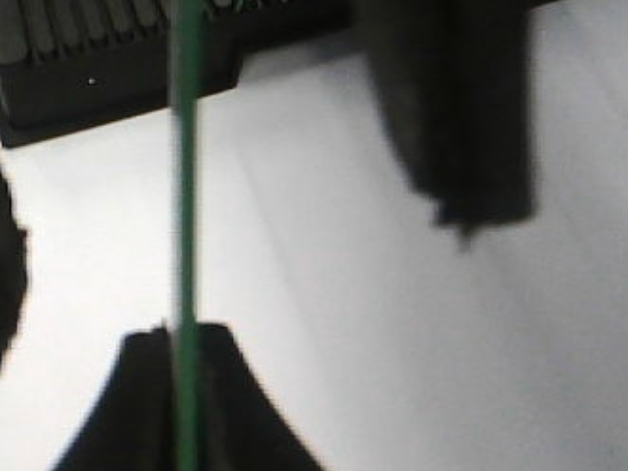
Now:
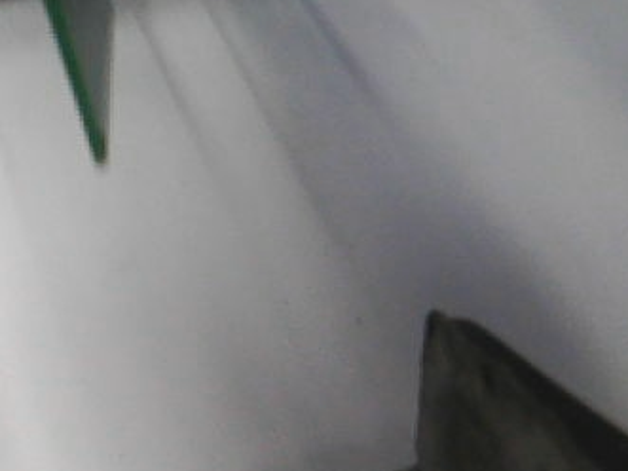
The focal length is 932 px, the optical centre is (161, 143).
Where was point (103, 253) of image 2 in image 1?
[396, 389]
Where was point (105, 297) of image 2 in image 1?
[403, 442]
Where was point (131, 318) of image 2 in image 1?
[435, 469]
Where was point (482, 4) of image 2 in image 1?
out of view
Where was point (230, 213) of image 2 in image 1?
[534, 347]
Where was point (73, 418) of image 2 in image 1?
out of view
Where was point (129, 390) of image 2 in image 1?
out of view
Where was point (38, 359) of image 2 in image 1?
out of view
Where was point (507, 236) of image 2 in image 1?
out of view
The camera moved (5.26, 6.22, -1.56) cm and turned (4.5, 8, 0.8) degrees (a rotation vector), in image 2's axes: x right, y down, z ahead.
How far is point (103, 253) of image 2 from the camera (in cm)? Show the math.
Match in image 1: (396, 389)
Lens distortion: small
With the camera's turn undone = (396, 389) rotated by (-4.5, -8, -0.8) degrees = (269, 459)
Parallax in y = 459 - 253 = 206 px
Pixels from centre = 459 - 143 = 316 px
Depth = (focal length × move down - pixels from centre × move ahead) / parallax = (932 × 6.22 - 316 × (-1.56)) / 206 = (5797.04 - (-492.96)) / 206 = 6290 / 206 = 30.5 cm
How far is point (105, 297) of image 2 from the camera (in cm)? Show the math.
Match in image 1: (403, 442)
Lens distortion: small
With the camera's turn undone = (403, 442) rotated by (-4.5, -8, -0.8) degrees = (278, 513)
Parallax in y = 513 - 297 = 216 px
Pixels from centre = 513 - 143 = 370 px
Depth = (focal length × move down - pixels from centre × move ahead) / parallax = (932 × 6.22 - 370 × (-1.56)) / 216 = (5797.04 - (-577.2)) / 216 = 6374.24 / 216 = 29.5 cm
